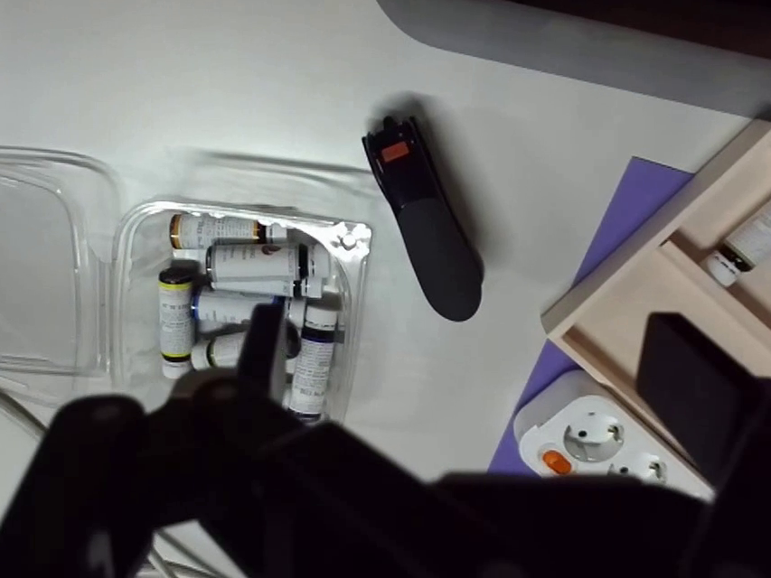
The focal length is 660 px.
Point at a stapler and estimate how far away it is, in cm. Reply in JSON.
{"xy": [434, 230], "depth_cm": 38.4}
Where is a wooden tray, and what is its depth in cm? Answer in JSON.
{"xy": [718, 290], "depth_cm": 42.1}
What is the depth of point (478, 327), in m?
0.464
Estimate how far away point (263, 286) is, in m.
0.435
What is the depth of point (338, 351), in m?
0.476
